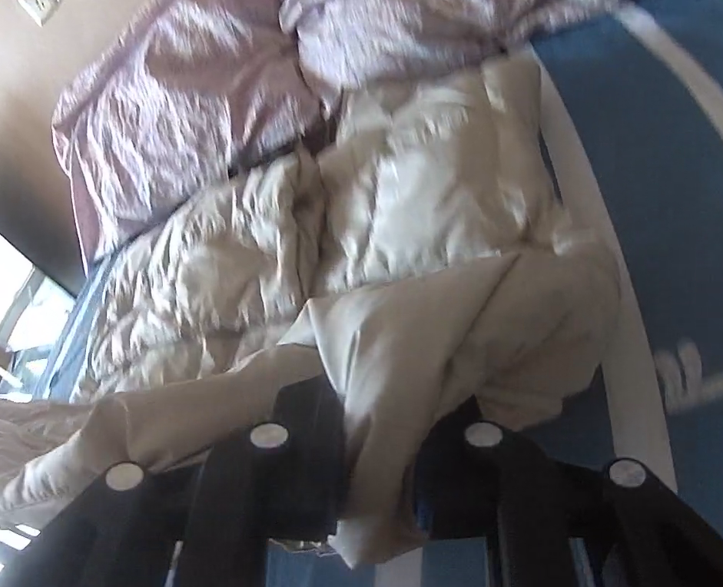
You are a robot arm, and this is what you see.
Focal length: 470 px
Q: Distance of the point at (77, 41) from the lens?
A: The depth is 684 mm.
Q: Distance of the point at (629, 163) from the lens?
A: The depth is 277 mm.
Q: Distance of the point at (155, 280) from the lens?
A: The depth is 474 mm.
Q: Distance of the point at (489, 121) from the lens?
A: The depth is 292 mm.
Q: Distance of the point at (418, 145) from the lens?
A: The depth is 313 mm.
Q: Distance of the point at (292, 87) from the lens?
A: The depth is 531 mm.
